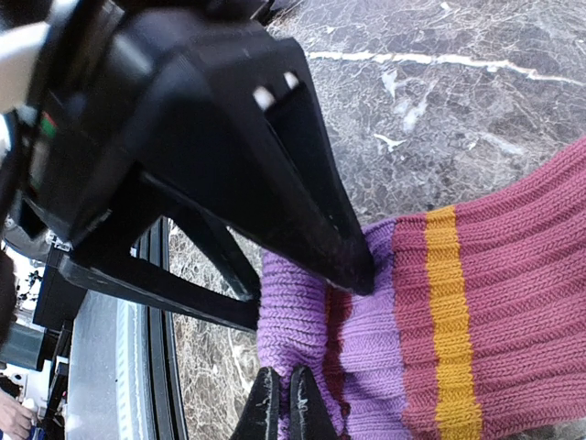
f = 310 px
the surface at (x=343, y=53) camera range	17.1 cm
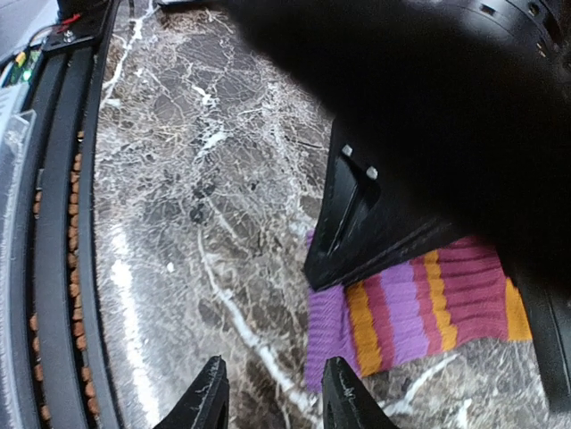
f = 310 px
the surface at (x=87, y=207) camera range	15.8 cm
